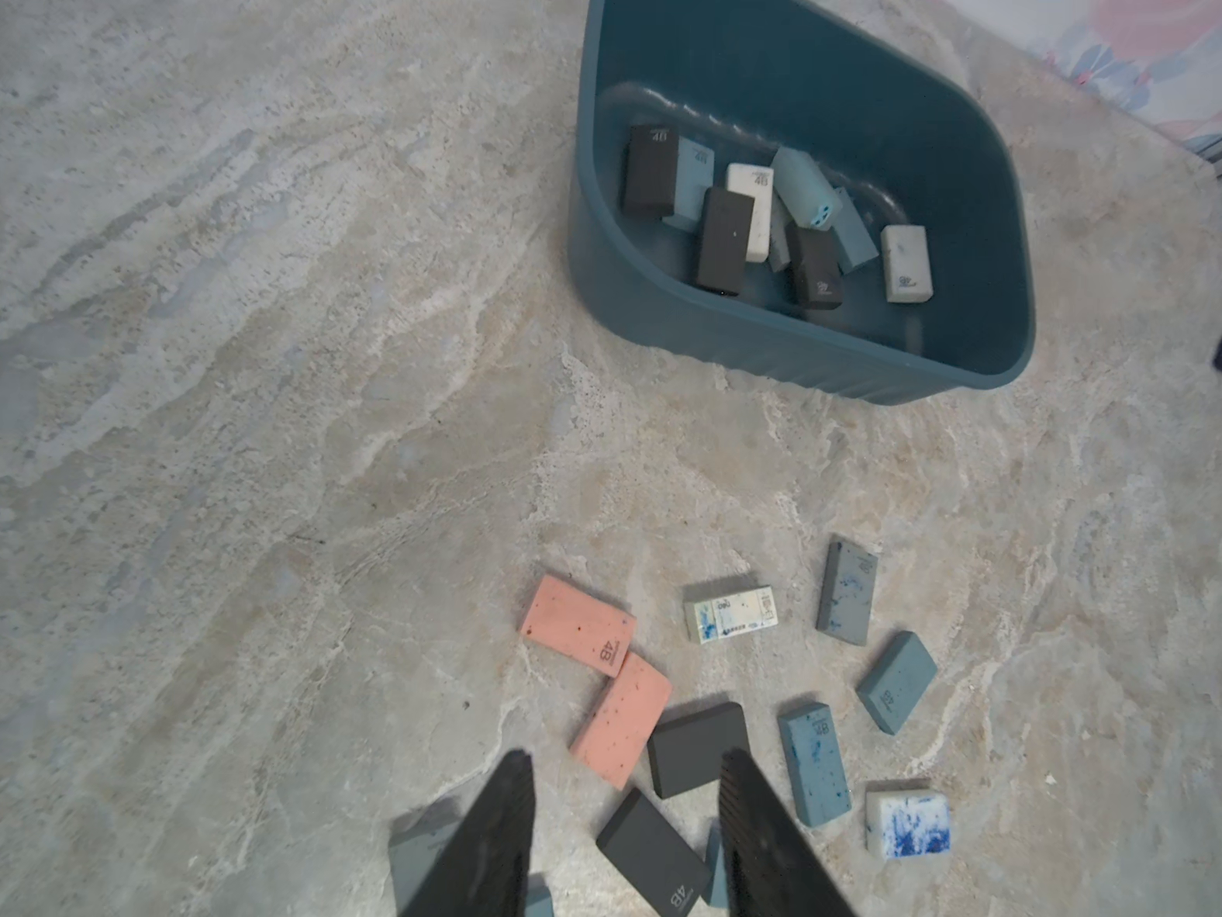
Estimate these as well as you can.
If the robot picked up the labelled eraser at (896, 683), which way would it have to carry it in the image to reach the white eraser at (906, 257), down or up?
up

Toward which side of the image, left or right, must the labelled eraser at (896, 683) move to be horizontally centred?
left

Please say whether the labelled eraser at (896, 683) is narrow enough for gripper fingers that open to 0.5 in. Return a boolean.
false

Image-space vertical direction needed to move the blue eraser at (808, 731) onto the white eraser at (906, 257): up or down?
up

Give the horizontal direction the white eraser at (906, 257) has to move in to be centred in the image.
left

